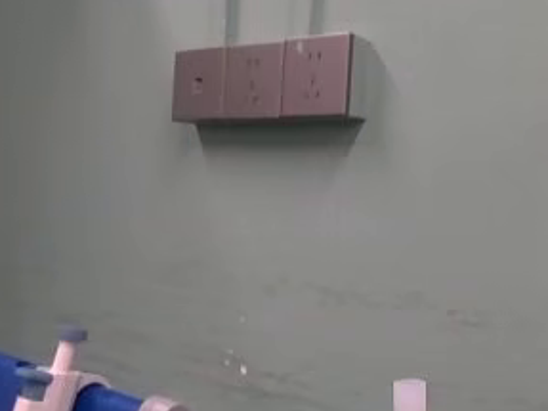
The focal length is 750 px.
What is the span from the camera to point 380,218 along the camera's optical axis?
30.28 inches

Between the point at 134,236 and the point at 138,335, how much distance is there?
0.128 metres

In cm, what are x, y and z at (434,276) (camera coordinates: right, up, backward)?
(15.8, -6.9, -72.6)

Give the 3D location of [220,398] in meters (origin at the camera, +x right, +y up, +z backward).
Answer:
(-0.061, -0.226, -0.897)

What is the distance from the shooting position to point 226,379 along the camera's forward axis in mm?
894

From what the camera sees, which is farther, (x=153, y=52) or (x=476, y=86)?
(x=153, y=52)

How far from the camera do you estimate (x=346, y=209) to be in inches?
31.42

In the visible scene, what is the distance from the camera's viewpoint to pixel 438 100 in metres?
0.735

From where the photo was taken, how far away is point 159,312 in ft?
3.193

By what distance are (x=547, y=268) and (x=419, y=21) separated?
0.281m

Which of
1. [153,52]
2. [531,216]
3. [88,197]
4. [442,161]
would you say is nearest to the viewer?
[531,216]

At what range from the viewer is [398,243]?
2.478 ft

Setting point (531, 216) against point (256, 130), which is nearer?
point (531, 216)

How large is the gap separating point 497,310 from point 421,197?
13.5cm

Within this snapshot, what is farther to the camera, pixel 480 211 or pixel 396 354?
pixel 396 354

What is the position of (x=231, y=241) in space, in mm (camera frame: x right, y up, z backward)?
(-47, -43, -900)

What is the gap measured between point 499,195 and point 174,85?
0.430 m

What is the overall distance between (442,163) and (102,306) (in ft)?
1.760

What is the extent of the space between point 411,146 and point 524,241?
0.154m

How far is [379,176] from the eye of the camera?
0.774 meters

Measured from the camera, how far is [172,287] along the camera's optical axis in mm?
960

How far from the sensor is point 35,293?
1.144m

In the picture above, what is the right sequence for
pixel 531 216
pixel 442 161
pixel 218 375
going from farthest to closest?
pixel 218 375, pixel 442 161, pixel 531 216
